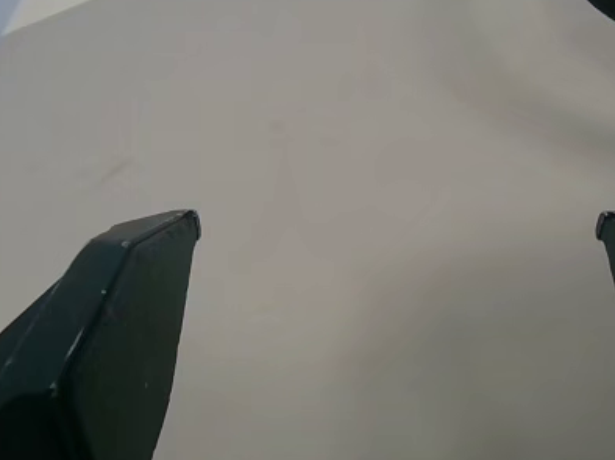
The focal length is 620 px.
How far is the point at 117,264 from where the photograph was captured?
7.4 cm

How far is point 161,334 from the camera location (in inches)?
3.38

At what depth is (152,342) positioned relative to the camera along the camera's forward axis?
0.082 meters

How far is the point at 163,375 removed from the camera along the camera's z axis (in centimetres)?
8.7

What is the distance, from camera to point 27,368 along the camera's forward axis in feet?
0.207

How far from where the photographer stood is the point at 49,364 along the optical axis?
6.3cm

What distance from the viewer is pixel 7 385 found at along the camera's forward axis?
0.203 ft

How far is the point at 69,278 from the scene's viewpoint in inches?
2.87
